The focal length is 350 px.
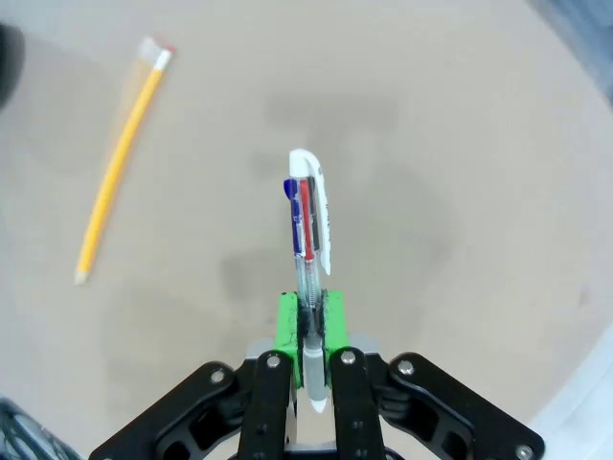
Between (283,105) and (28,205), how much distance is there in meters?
0.211

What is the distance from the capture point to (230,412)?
9.2 centimetres

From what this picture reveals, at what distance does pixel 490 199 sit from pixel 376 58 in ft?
0.408

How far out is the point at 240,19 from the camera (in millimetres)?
183

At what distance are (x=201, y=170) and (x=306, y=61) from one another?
3.68 inches

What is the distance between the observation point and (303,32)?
0.615ft

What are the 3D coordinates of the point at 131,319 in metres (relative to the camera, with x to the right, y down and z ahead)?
(-0.133, 0.062, 0.236)

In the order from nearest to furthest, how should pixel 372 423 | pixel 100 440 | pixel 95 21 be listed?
pixel 372 423, pixel 95 21, pixel 100 440

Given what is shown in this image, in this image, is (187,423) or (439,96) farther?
(439,96)

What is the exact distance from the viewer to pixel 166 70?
19.0 centimetres

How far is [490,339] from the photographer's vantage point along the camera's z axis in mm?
254

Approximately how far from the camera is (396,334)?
0.247 meters

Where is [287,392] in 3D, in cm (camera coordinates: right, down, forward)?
(-0.5, 4.2, 8.8)

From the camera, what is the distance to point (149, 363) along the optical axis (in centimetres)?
24.6

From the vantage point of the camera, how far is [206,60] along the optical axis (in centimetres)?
19.0

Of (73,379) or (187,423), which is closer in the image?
(187,423)
